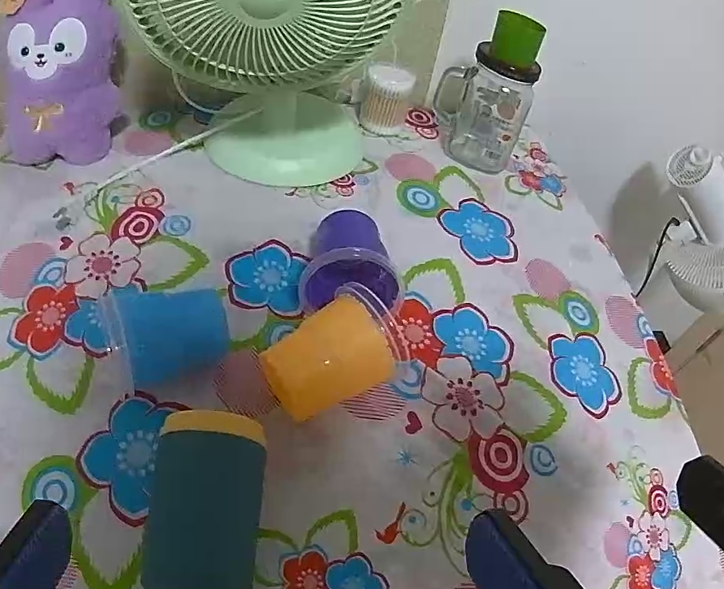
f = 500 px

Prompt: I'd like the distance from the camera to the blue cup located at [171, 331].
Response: About 30.6 cm from the camera.

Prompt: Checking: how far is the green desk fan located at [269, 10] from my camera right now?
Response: About 30.6 cm.

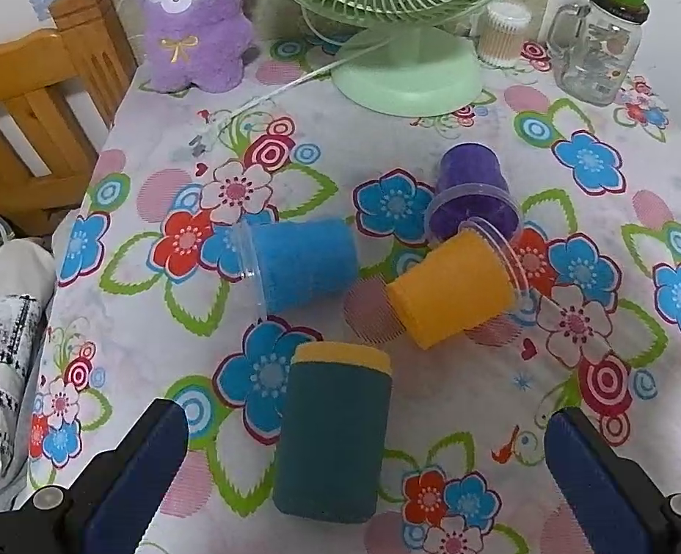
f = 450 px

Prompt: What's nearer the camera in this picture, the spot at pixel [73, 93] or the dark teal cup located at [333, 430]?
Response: It's the dark teal cup located at [333, 430].

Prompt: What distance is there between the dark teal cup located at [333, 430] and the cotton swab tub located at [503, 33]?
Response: About 46.9 cm apart.

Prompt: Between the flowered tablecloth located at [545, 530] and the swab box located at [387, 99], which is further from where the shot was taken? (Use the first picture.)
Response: That's the swab box.

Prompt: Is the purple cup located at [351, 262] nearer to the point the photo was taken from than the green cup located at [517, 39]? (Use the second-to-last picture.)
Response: Yes.

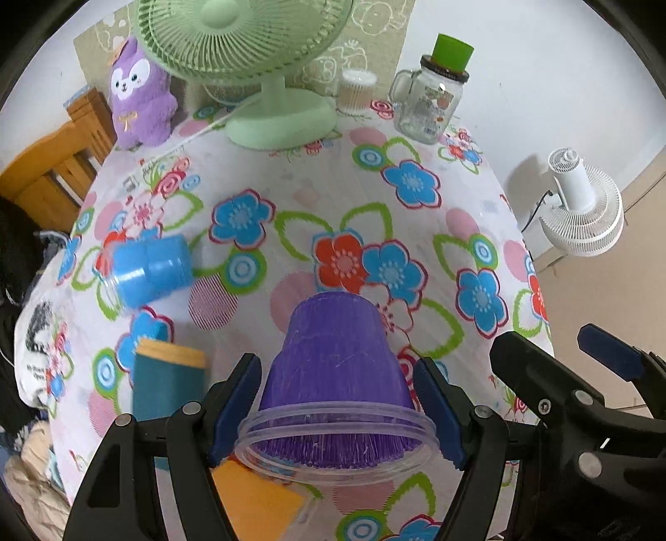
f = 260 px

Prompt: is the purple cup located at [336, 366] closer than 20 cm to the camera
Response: Yes.

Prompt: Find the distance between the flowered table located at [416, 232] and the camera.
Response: Roughly 28.3 cm from the viewpoint.

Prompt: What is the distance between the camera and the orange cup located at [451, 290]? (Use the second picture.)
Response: I'd estimate 29.4 cm.

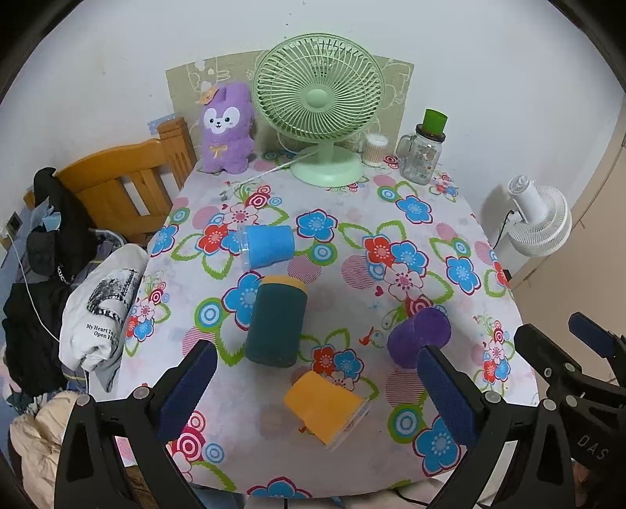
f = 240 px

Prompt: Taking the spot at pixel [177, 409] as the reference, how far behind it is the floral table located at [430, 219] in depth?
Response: About 39.9 cm.

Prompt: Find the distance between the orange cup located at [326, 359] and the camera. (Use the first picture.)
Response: Looks like 31.4 cm.

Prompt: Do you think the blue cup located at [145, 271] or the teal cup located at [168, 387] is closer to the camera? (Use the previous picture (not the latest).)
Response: The closer one is the teal cup.

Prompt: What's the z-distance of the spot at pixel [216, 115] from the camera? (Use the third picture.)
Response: Estimated at 33.7 cm.

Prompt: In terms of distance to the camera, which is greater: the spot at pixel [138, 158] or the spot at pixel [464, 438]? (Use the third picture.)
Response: The more distant is the spot at pixel [138, 158].

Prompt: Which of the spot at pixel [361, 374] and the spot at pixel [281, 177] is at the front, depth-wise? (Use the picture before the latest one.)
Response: The spot at pixel [361, 374] is closest.

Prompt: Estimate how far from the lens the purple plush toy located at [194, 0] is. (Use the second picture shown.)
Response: Roughly 39.5 cm from the viewpoint.

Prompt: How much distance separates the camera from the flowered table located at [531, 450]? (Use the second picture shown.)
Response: I'd estimate 28.9 cm.

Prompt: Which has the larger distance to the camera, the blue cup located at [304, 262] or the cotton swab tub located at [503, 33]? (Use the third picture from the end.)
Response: Looks like the cotton swab tub.

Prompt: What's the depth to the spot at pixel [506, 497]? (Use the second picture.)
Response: Roughly 27.5 cm from the viewpoint.

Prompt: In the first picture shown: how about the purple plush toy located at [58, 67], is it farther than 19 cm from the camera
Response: Yes.

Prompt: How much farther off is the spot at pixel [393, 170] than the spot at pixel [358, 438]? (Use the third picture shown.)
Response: Looks like 21.9 cm.

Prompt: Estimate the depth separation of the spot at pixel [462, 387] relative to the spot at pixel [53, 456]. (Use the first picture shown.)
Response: The gap is 10.0 cm.

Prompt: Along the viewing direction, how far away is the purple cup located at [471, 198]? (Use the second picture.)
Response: Close to 31.7 cm.

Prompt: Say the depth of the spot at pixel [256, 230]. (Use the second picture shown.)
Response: Roughly 31.0 cm from the viewpoint.

